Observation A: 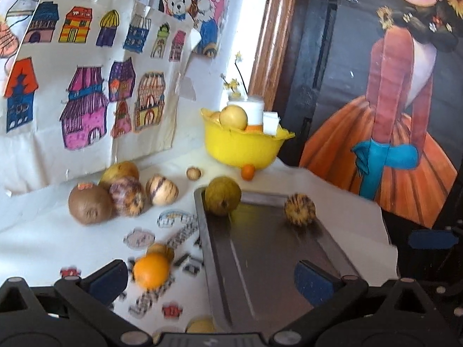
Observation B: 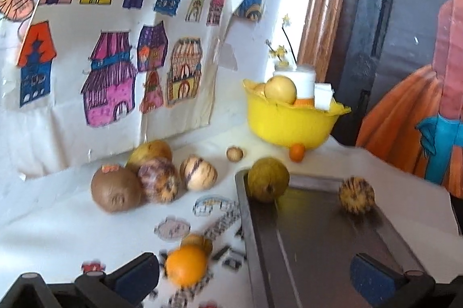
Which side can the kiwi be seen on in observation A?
left
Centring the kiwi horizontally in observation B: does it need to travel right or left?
right
